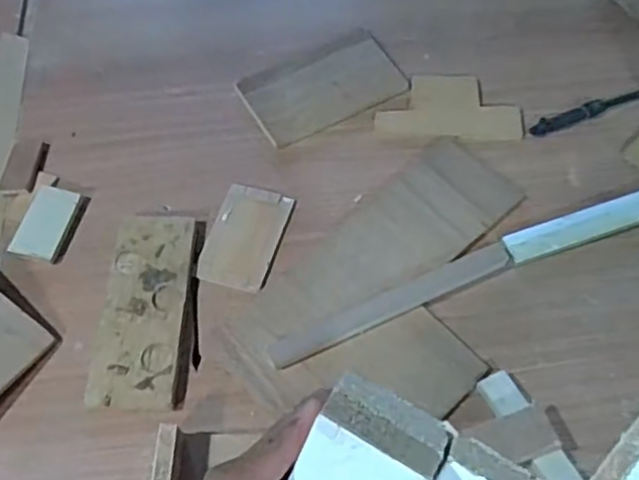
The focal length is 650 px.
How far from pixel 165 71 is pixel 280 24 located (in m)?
0.182

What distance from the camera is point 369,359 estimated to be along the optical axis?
729mm

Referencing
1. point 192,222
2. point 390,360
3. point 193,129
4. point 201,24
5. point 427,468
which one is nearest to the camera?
point 427,468

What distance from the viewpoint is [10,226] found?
81.9 centimetres

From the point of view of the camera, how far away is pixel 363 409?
0.231 meters

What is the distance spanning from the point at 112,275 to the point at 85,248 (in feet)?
0.190

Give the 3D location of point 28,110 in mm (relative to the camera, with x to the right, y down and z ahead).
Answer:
(-408, -182, 911)

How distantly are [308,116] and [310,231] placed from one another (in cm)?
18.3

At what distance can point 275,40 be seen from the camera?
0.946 m

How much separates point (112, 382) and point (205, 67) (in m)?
0.478

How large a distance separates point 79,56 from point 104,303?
0.423m

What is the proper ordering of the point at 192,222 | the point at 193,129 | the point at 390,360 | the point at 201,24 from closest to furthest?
the point at 390,360, the point at 192,222, the point at 193,129, the point at 201,24

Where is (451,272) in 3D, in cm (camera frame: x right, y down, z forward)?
(15.6, 3.9, 77.1)

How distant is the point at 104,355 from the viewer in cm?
71.5

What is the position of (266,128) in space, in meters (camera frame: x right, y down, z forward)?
(-0.072, -0.152, 0.885)

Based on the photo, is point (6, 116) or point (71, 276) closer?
point (71, 276)

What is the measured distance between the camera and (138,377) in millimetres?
702

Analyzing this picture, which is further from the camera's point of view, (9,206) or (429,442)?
(9,206)

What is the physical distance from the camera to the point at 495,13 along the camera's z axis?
0.993m

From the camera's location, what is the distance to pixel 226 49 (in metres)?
0.953

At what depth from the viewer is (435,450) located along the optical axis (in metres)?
0.227

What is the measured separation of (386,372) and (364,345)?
3.9 cm
